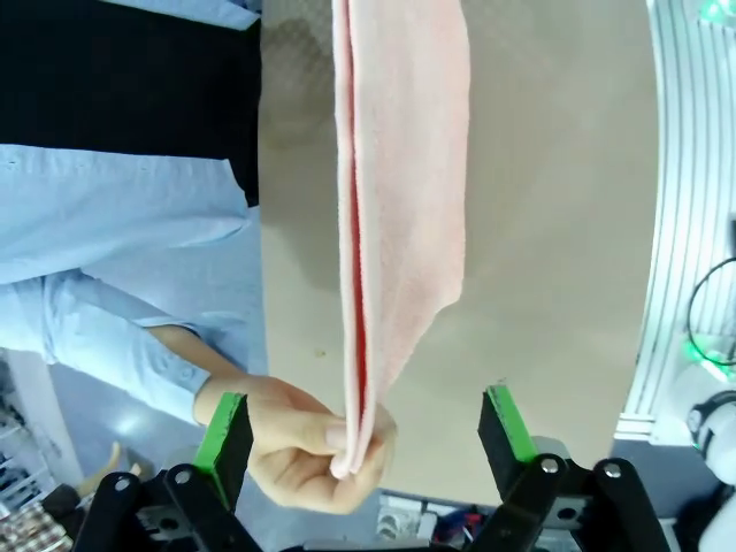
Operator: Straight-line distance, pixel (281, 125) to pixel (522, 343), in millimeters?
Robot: 485 mm
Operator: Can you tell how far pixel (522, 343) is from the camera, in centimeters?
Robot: 56.7 cm
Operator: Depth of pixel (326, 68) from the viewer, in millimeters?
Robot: 561 mm
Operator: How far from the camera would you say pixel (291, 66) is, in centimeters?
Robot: 57.5 cm
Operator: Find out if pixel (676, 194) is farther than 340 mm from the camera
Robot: yes
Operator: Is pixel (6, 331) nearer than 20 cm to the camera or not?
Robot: no
